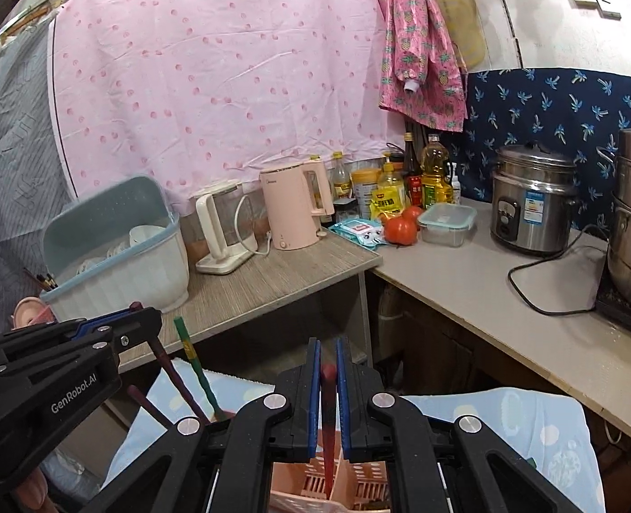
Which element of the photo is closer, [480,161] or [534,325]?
[534,325]

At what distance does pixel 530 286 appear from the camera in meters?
0.461

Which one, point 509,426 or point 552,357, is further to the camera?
point 552,357

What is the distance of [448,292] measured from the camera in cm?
51.5

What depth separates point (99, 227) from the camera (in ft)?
2.015

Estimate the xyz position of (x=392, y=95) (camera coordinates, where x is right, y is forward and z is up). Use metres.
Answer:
(0.252, 0.813, 0.553)

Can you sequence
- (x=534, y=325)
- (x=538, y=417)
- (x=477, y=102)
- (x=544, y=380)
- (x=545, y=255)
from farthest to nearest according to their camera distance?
(x=477, y=102), (x=545, y=255), (x=534, y=325), (x=544, y=380), (x=538, y=417)

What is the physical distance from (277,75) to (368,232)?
0.581m

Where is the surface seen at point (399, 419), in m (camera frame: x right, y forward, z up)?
(0.022, 0.061, -0.042)

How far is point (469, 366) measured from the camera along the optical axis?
0.610m

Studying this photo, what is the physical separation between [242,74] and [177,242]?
54.3 cm

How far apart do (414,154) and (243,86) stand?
1.999 ft

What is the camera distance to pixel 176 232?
22.48 inches

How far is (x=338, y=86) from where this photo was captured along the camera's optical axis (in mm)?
876

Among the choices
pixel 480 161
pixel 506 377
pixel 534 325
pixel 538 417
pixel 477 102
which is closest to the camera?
pixel 538 417

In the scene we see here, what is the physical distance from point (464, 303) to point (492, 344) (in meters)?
0.107

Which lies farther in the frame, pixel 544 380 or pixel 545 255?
pixel 545 255

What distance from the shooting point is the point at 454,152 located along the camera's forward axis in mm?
998

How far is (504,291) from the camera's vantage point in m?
0.472

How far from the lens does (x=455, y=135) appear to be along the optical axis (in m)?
0.944

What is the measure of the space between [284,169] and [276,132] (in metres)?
0.217

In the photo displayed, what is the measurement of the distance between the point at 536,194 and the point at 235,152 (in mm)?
819

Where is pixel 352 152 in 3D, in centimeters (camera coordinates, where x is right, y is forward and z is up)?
(13.5, 99.4, 39.0)
